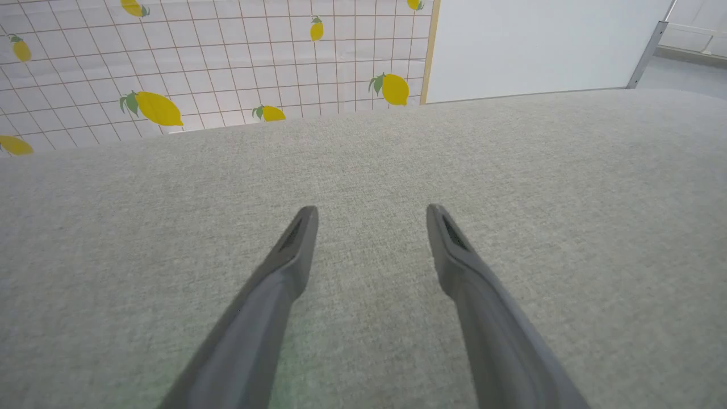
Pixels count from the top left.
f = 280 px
Assess if the surface at (515, 149) is at a larger distance from the camera than the surface at (397, 328). Reply YES or NO.
=> YES
How far is the surface at (437, 92) from where the picture was taken (m)? Digits only.
=> 1.010
What depth does the camera see the surface at (654, 356) at (m)? Digits only.
=> 0.094
